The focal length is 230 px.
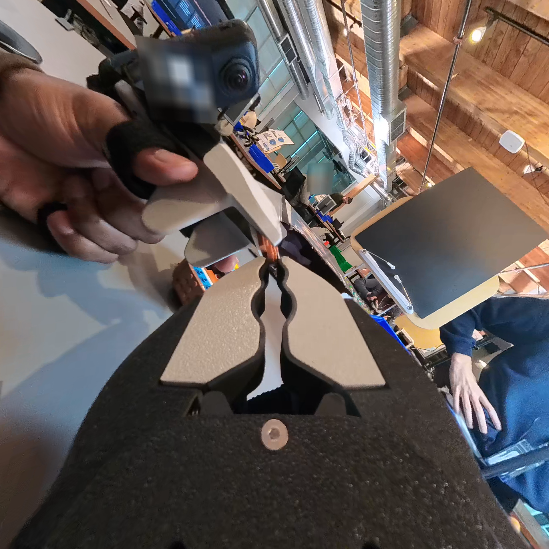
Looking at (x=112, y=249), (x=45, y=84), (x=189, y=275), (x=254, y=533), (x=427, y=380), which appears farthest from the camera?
(x=189, y=275)

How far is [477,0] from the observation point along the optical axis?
94.91 inches

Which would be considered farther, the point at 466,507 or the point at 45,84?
the point at 45,84

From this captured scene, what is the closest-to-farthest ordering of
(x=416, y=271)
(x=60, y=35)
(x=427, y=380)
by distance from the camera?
(x=427, y=380) → (x=60, y=35) → (x=416, y=271)

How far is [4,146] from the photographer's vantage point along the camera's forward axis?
0.12 metres

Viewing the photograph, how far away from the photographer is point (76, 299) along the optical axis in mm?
149

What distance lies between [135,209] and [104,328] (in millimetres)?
81

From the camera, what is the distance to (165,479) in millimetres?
43

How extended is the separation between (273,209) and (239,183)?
0.02 m

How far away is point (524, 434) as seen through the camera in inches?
26.42

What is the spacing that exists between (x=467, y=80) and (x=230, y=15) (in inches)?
173.79

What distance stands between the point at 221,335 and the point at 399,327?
2.06 metres

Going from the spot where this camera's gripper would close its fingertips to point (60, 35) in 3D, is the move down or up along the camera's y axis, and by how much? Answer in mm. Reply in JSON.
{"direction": "up", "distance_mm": 388}

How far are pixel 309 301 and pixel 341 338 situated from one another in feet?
0.07

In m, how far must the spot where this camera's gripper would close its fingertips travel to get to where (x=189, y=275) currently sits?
0.09

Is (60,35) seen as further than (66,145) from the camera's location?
Yes

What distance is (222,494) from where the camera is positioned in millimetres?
42

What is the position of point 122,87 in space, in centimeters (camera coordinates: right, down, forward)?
(-8.4, -10.4, 12.8)

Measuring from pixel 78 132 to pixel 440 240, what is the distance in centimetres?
75.5

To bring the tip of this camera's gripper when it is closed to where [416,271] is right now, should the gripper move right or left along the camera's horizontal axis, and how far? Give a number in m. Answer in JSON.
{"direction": "right", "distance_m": 0.384}

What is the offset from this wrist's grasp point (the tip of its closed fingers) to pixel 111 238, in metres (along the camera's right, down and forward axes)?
(-0.103, -0.014, 0.003)

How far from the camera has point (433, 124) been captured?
405.1cm

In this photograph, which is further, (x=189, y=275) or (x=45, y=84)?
(x=189, y=275)

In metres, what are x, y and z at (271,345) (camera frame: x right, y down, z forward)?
(-0.004, 0.090, 0.291)

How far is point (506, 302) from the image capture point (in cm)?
75.5

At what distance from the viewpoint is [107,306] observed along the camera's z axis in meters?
0.16

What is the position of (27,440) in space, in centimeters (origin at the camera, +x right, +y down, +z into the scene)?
(-10.6, 7.1, 9.9)
